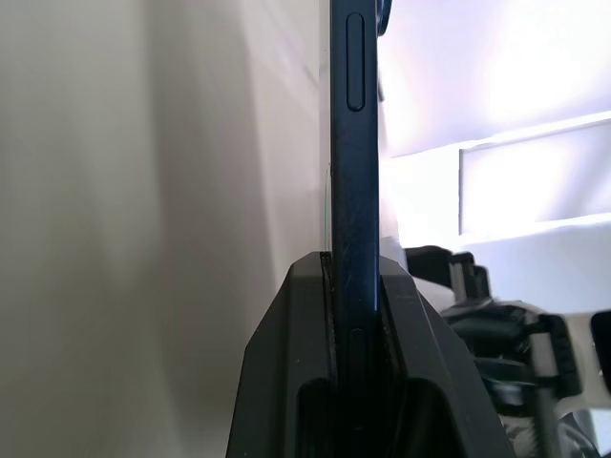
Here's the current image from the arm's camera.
Input: Camera-wise, point (339,235) or point (111,235), which is closer?
Output: point (339,235)
Input: does point (565,318) sit closer to the lens than point (345,277) does
Output: no
Input: Tell me how far into the scene point (245,415) sits, measured from the camera.
Output: about 5.6 centimetres
